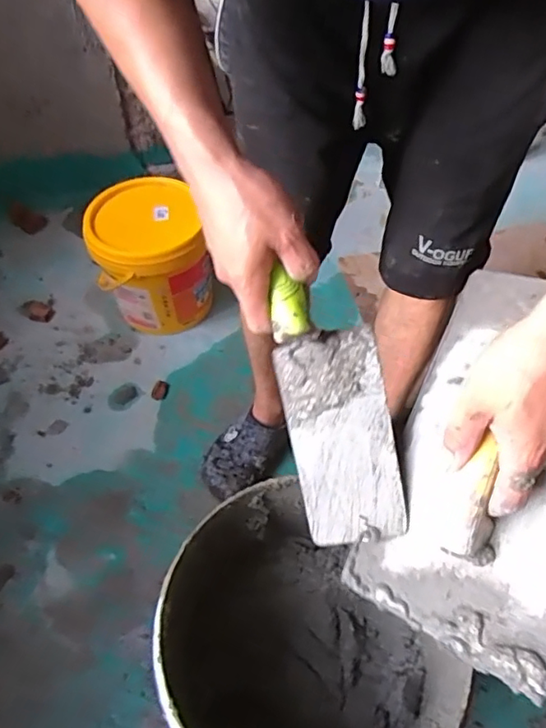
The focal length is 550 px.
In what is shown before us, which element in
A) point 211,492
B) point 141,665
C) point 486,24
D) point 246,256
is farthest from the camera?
point 211,492

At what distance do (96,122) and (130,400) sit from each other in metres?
0.717

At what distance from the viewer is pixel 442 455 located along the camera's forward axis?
45.0 cm

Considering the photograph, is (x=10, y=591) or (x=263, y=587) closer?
(x=263, y=587)

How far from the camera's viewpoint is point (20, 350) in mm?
1191

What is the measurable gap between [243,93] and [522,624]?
54.2 cm

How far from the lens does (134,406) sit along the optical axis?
1095mm

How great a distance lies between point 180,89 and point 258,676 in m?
0.660

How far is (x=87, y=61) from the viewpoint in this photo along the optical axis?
4.113 feet

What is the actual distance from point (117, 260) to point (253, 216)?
72.4 centimetres

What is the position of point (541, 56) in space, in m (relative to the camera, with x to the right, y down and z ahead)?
(0.254, -0.291, 0.519)

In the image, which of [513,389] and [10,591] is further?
[10,591]

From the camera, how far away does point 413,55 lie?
52.6 centimetres

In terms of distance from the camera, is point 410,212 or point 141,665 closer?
point 410,212

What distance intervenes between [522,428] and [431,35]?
39.0cm

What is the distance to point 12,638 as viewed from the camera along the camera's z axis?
860 mm

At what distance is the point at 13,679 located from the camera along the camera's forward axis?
812 mm

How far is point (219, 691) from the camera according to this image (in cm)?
66.6

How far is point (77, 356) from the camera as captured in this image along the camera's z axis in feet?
3.868

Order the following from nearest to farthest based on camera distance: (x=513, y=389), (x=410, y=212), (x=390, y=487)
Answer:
(x=513, y=389) < (x=390, y=487) < (x=410, y=212)

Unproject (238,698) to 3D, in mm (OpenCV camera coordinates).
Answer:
(-43, 410, 671)

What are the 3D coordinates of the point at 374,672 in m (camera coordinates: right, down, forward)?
(0.130, 0.395, 0.703)

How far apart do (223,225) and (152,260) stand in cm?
66.8
